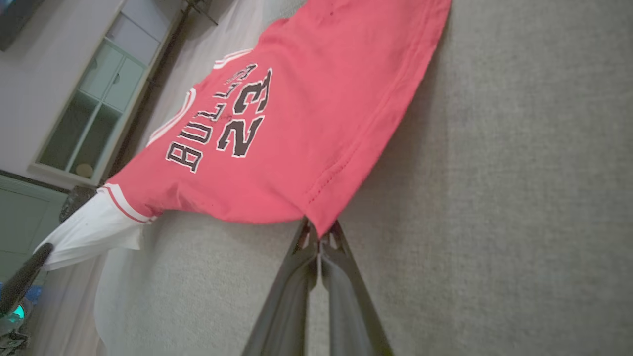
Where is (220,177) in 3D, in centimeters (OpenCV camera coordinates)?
(-8.8, -1.8, 22.0)

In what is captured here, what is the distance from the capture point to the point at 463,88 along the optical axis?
0.468 ft

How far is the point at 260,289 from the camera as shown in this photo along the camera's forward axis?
0.186 m

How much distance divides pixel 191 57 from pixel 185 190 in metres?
2.108

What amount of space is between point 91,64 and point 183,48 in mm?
708

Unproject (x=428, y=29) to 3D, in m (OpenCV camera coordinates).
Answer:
(0.077, -0.118, 0.167)

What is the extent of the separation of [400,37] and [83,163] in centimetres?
220.8

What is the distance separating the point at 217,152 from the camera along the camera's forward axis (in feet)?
0.795

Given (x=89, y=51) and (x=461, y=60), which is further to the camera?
(x=89, y=51)

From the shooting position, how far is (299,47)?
0.790ft

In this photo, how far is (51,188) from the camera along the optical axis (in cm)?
155.1

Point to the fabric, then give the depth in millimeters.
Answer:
[296,124], 185 millimeters

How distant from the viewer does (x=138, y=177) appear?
12.01 inches

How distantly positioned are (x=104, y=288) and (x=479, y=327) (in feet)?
1.749

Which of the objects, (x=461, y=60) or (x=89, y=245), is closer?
(x=461, y=60)

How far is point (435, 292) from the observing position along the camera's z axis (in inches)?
4.69

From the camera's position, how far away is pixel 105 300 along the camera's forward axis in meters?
0.383

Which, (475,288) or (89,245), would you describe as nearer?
(475,288)
